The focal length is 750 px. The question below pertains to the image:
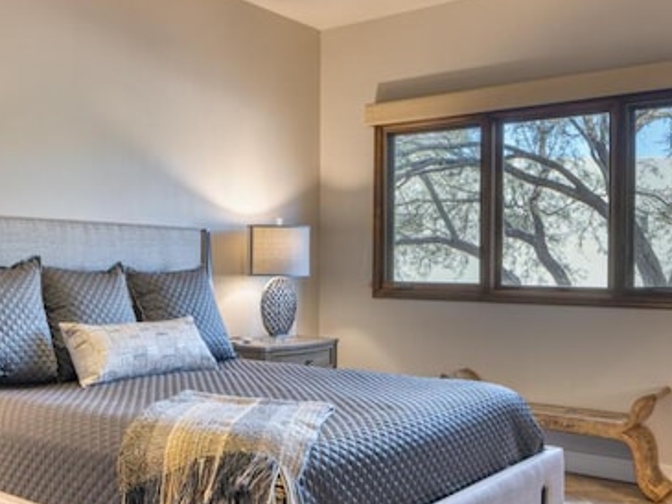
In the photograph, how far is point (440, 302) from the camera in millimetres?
4981

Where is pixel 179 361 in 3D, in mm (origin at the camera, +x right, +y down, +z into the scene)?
(-681, 477, 3207)

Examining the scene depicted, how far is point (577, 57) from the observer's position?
454 cm

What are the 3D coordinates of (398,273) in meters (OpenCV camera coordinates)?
(0.42, 0.15, 5.24)

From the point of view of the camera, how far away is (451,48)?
4962 mm

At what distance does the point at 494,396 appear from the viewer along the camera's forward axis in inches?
118

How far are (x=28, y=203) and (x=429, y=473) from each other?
227cm

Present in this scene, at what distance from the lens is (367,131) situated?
532 cm

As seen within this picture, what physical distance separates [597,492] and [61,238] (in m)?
3.04

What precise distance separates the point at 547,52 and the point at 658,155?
868mm

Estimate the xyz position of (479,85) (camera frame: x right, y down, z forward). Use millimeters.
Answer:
(878, -1033, 4849)

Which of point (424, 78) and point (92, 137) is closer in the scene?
point (92, 137)

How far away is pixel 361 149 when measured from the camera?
5353mm

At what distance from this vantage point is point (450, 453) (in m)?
2.55

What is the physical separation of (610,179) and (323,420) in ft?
9.44

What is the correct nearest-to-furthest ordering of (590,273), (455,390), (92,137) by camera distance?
1. (455,390)
2. (92,137)
3. (590,273)

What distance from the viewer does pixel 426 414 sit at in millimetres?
2544

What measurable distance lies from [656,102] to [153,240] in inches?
111

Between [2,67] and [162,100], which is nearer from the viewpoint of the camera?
[2,67]

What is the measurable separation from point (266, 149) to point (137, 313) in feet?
6.00

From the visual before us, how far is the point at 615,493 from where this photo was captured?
160 inches

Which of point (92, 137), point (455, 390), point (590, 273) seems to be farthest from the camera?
point (590, 273)
